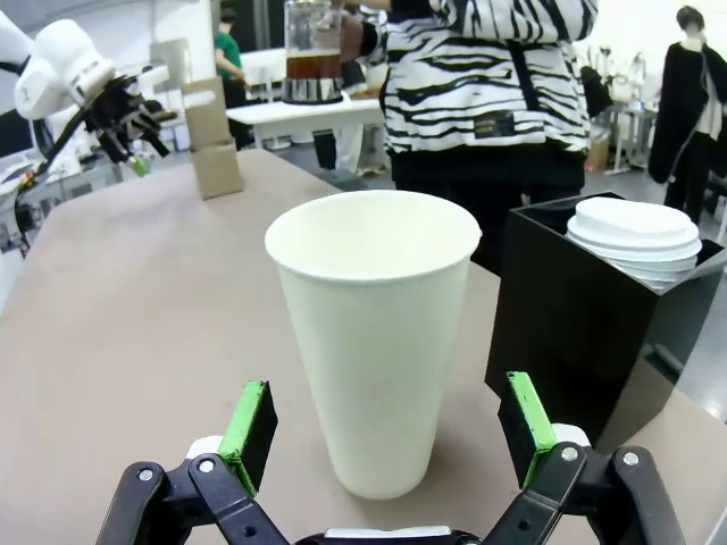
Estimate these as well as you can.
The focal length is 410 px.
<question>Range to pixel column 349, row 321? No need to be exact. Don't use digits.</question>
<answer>Fifteen centimetres.</answer>
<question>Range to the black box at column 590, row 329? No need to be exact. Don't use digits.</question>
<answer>Twenty centimetres.</answer>
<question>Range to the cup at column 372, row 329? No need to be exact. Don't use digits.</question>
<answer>Fifteen centimetres.</answer>
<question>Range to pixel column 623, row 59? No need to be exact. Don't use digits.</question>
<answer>Four hundred fourteen centimetres.</answer>
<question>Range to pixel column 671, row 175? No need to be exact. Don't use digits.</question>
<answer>Two hundred twenty-six centimetres.</answer>
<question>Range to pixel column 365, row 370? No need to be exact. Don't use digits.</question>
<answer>Sixteen centimetres.</answer>
